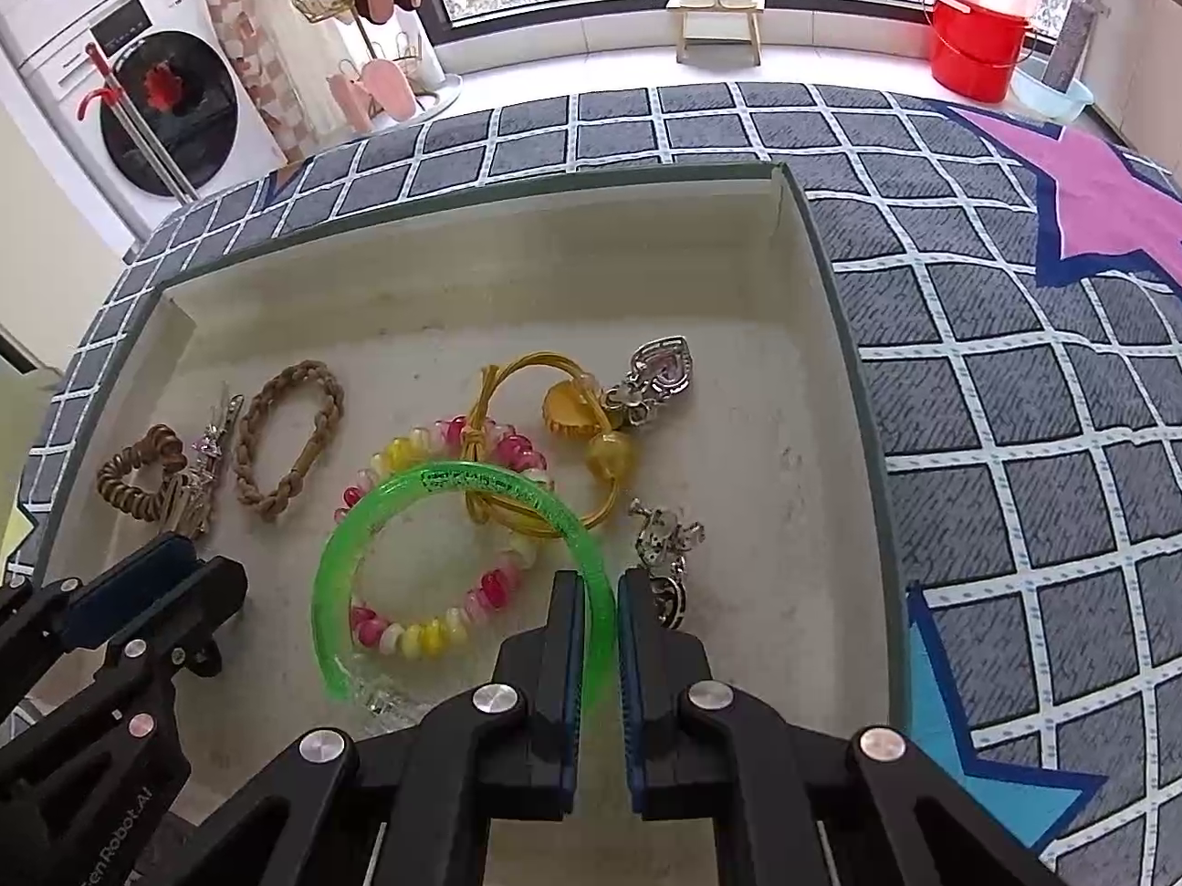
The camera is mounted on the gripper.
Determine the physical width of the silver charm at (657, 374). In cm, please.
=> 1.6 cm wide.
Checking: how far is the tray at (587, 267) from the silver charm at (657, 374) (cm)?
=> ~5.4 cm
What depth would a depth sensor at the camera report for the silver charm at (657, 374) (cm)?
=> Estimated at 15.9 cm.
